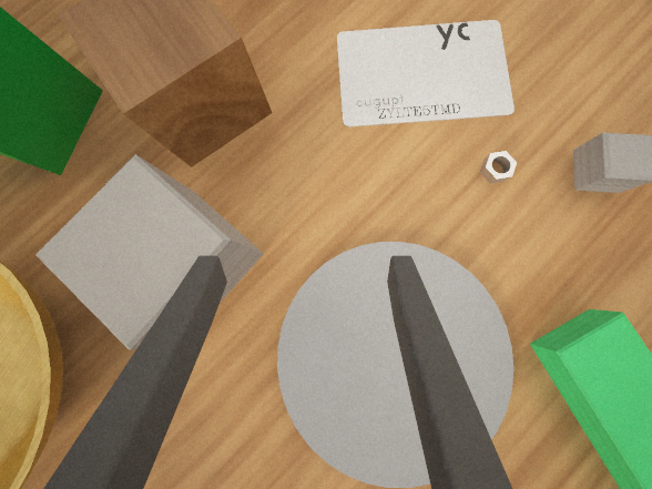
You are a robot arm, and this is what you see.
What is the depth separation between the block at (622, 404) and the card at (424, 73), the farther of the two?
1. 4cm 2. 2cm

1.

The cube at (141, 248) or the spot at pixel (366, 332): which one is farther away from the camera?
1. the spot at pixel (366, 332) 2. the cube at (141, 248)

1.

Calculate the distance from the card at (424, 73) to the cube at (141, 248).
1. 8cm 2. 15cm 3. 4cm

2.

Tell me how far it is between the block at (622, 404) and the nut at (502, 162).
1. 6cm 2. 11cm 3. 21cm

2.

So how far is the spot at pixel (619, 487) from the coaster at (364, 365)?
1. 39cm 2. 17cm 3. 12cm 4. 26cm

3.

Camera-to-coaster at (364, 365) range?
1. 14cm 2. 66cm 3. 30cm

1.

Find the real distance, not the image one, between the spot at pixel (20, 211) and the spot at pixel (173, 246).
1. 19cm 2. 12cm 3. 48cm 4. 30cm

2.

